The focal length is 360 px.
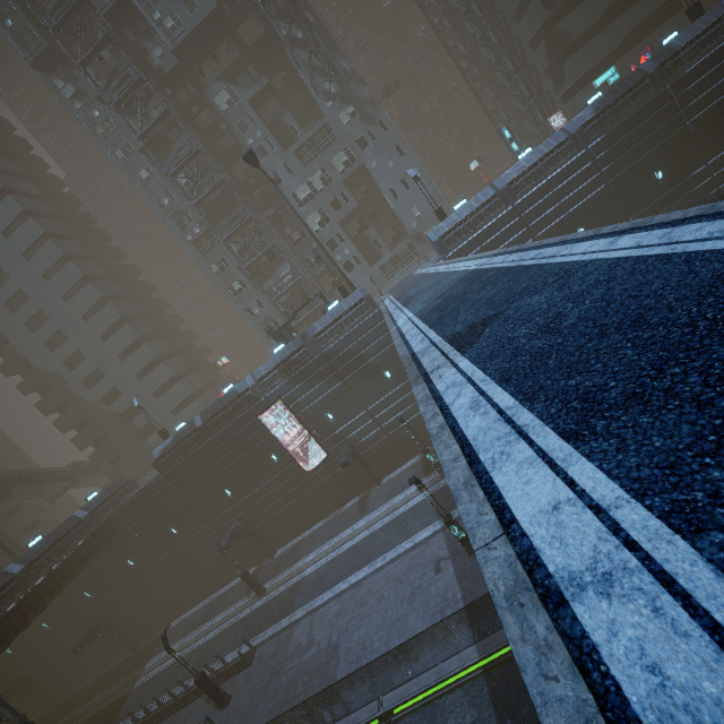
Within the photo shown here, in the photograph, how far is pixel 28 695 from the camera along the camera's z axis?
37.8 meters

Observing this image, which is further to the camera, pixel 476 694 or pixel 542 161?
pixel 542 161

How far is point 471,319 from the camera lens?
26.8 ft

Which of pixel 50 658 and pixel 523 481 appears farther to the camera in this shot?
pixel 50 658

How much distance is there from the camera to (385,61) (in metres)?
57.2

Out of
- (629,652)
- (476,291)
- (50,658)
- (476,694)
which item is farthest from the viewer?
(50,658)

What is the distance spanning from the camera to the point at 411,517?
24422mm

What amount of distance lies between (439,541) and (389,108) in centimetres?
6473

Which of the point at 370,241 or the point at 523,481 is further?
the point at 370,241

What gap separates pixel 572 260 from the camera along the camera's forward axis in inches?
273

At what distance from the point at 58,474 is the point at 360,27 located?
77.0 metres

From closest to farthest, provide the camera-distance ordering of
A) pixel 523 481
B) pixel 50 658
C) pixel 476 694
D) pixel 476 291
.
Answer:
pixel 523 481 → pixel 476 291 → pixel 476 694 → pixel 50 658

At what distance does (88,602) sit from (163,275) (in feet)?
187

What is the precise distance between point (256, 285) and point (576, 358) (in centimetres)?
3858

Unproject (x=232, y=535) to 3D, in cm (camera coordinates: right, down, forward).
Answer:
(-1070, 1435, 2991)

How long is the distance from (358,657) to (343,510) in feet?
44.6

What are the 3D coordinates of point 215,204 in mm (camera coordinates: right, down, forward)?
(-15568, -16770, 38469)

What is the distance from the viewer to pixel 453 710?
14383 millimetres

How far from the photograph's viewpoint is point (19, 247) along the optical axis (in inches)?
1624

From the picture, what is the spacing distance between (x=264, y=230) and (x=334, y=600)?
3352 centimetres

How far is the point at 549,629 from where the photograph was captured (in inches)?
79.0

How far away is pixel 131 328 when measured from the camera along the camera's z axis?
43.1 meters

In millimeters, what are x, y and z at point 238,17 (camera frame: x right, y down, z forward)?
(-12287, -34167, 35906)
